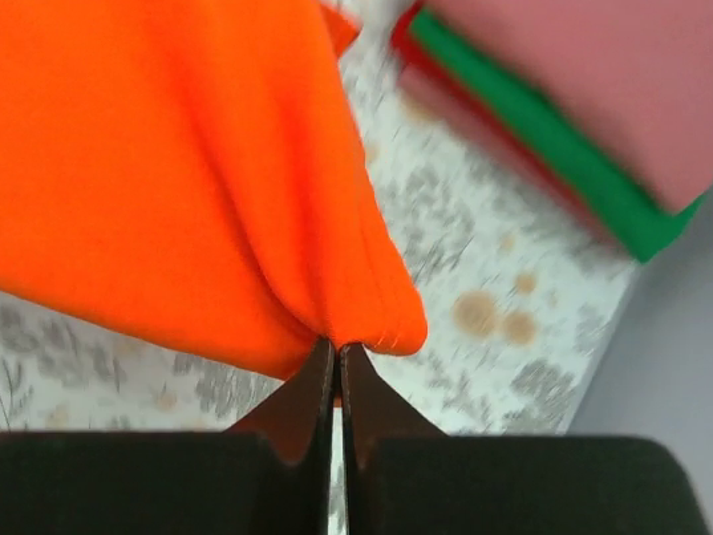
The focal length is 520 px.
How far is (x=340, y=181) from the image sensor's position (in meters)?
0.160

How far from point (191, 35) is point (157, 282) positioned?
0.085m

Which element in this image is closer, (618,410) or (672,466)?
(672,466)

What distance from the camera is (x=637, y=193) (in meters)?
0.382

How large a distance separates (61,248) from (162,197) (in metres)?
0.036

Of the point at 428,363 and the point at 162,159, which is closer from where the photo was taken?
the point at 162,159

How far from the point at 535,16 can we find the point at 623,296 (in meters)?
0.256

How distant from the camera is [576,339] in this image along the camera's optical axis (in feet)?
1.476

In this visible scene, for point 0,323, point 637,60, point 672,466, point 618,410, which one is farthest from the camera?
point 618,410

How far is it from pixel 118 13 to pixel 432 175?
29.5 cm

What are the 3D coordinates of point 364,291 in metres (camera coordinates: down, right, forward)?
(0.007, 0.002, 0.147)

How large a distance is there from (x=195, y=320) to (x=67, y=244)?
5.0 cm

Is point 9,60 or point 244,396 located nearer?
point 9,60

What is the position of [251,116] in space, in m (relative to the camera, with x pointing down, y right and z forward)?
(-0.049, -0.034, 0.168)

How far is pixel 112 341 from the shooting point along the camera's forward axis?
1.154 feet

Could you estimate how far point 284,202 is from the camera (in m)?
0.159

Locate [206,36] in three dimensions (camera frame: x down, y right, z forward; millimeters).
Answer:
(-78, -51, 174)

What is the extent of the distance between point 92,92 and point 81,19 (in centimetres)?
2.8

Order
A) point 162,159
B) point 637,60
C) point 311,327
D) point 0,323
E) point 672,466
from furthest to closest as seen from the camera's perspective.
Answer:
point 637,60, point 0,323, point 162,159, point 311,327, point 672,466

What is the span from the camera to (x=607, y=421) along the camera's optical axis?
0.436m

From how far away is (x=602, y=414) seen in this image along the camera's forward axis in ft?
1.455

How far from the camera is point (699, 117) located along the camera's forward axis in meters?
0.362

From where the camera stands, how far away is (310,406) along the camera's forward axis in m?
0.090
